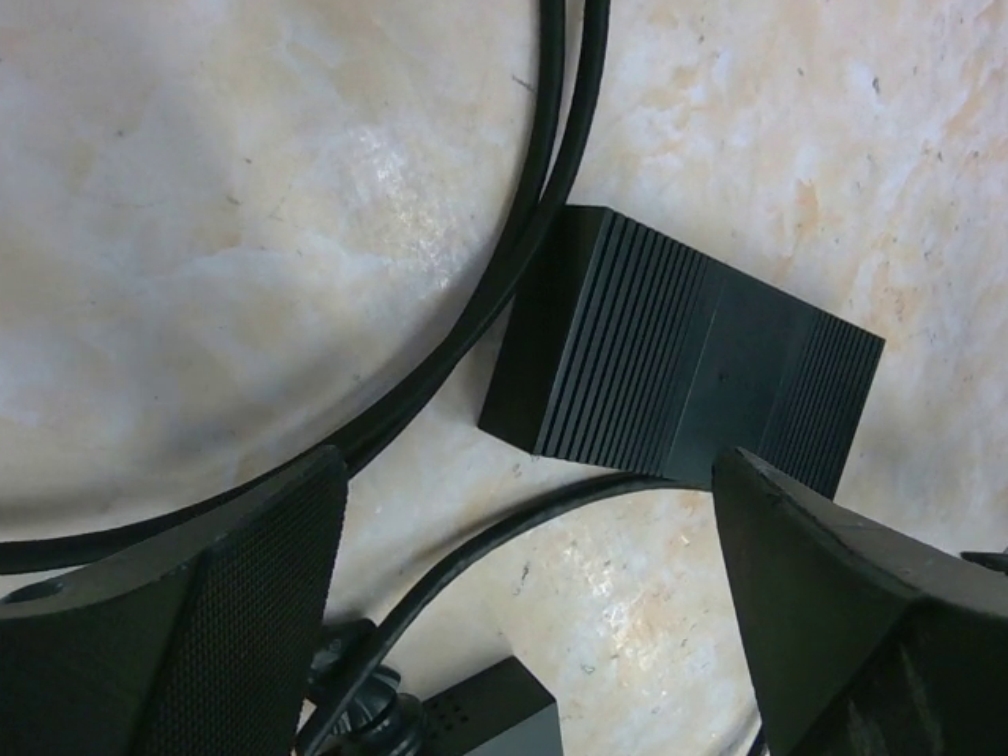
Q1. Does the ribbed black box seen at (669, 362) stretch wider than 0.03 metres? Answer yes or no.
A1. yes

Q2. What distance is the ribbed black box seen at (669, 362) from the camera at in m?
A2. 0.194 metres

